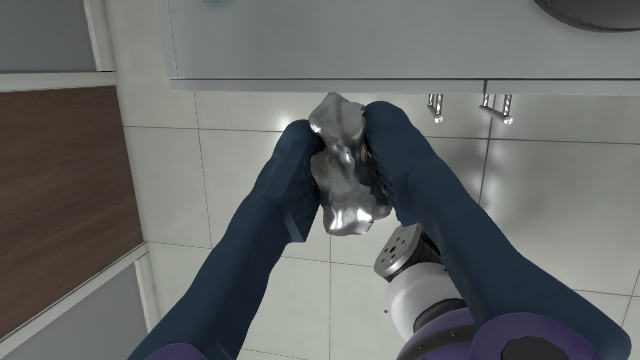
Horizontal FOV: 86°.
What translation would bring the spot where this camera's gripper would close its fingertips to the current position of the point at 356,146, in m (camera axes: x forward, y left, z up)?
(-0.018, -0.002, -0.003)

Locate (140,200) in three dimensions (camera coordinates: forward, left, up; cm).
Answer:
(172.9, 90.1, -10.3)

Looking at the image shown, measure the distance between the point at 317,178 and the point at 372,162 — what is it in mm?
20

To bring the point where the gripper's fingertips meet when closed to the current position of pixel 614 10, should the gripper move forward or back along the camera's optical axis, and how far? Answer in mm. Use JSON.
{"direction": "forward", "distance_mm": 175}

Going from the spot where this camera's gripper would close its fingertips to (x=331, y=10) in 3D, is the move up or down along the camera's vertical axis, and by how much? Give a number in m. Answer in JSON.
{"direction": "up", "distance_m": 0.204}

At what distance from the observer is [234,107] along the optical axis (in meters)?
1.471

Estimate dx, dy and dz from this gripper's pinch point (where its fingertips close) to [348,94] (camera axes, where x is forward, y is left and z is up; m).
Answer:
(1.218, -0.102, 0.322)

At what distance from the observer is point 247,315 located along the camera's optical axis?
90mm

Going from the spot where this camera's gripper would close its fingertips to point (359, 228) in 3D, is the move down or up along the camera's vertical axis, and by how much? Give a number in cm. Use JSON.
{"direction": "down", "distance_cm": 3.1}

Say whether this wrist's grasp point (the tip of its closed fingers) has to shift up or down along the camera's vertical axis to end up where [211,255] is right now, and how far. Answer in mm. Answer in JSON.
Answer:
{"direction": "down", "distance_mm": 34}

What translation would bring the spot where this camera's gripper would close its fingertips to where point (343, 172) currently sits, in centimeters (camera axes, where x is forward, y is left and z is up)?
(-1.9, 0.2, -1.2)

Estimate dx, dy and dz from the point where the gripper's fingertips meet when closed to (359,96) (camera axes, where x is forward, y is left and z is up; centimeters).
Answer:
(121.2, -14.4, 31.2)

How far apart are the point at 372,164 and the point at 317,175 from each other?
2.0 centimetres

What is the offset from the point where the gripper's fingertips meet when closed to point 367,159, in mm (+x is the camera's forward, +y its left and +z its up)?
(-15, -6, -7)

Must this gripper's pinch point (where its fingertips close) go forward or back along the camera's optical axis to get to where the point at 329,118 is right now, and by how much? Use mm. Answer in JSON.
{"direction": "back", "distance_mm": 18}

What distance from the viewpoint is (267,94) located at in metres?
1.423

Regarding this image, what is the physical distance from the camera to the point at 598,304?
4.567 ft

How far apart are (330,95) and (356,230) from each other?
0.156ft

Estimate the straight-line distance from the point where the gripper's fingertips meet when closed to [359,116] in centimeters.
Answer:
2.3

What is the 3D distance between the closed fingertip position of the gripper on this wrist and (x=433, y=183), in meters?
0.052
